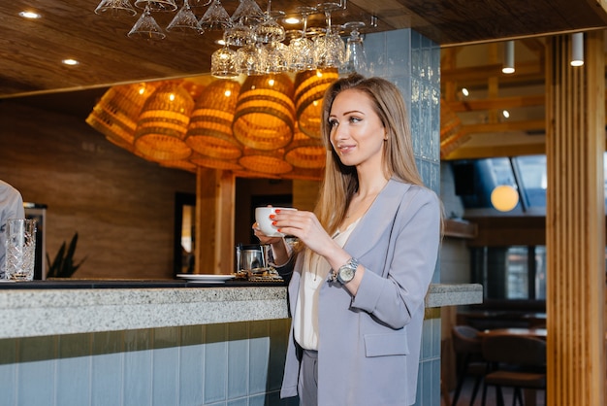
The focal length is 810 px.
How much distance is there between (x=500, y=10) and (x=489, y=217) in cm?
946

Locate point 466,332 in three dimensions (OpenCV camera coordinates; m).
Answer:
(1.72, 1.36, 8.55)

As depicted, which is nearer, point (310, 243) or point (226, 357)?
point (310, 243)

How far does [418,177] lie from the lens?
231 centimetres

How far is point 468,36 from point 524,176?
369 inches

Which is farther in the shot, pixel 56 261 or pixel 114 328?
pixel 56 261

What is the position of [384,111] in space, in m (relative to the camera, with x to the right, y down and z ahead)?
(0.23, -0.26, 2.27)

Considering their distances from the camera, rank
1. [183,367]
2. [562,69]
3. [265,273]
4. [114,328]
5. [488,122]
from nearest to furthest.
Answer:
1. [114,328]
2. [183,367]
3. [265,273]
4. [562,69]
5. [488,122]

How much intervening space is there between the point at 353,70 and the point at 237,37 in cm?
82

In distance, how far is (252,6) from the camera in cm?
309

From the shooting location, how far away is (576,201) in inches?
239

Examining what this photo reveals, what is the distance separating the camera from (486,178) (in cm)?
1261

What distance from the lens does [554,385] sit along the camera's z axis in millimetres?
6031

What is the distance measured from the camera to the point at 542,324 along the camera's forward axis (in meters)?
9.54

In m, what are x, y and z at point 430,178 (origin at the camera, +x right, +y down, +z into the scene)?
(0.60, -0.12, 3.88)

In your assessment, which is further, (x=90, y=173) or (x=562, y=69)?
(x=90, y=173)

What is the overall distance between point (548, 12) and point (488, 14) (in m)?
0.26

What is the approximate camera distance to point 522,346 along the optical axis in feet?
22.5

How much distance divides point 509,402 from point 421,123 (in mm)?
6133

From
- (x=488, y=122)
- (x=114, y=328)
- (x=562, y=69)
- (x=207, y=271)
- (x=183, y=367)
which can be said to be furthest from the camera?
(x=488, y=122)

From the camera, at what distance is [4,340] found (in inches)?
77.0

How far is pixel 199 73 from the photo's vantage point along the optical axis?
496cm

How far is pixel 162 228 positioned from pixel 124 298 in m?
10.2
